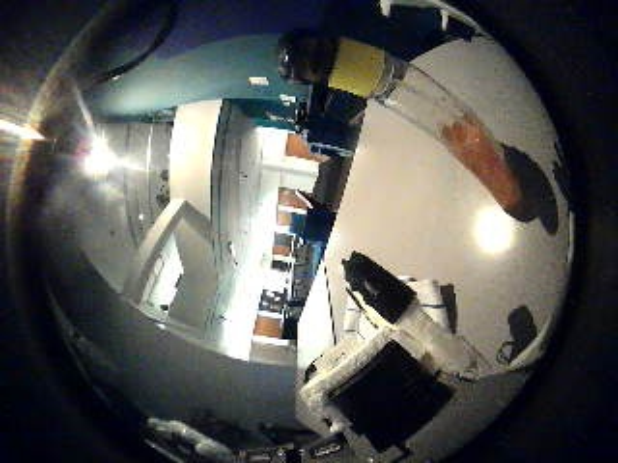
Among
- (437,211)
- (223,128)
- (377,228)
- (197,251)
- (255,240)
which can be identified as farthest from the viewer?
(255,240)

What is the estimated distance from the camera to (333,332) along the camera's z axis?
1.459 ft

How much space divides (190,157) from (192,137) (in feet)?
1.595

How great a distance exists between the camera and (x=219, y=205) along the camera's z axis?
361.0cm

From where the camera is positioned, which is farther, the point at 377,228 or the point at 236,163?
the point at 236,163

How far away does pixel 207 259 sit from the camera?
367.6 centimetres

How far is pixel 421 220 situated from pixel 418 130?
0.184m

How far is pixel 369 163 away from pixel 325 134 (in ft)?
7.179

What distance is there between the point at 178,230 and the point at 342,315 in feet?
15.543

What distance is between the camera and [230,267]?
4.848m

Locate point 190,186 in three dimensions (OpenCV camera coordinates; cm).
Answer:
(-297.2, -106.8, 303.4)

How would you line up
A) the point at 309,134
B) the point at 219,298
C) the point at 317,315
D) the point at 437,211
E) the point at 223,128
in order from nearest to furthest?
the point at 437,211 → the point at 317,315 → the point at 309,134 → the point at 223,128 → the point at 219,298

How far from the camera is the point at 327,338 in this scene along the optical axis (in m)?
0.476

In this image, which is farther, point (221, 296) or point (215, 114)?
point (221, 296)

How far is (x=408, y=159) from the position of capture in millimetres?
242

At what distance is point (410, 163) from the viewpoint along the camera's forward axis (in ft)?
0.777

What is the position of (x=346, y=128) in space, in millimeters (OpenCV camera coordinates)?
(668, -1651, 2079)

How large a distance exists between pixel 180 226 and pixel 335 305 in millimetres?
4569

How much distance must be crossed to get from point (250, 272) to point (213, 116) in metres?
5.837

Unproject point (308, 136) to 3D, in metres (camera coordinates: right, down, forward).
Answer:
(0.028, -1.516, 2.165)

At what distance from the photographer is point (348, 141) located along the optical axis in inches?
86.97

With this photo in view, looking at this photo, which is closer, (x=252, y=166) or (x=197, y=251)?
(x=197, y=251)

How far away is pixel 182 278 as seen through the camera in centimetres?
337.0
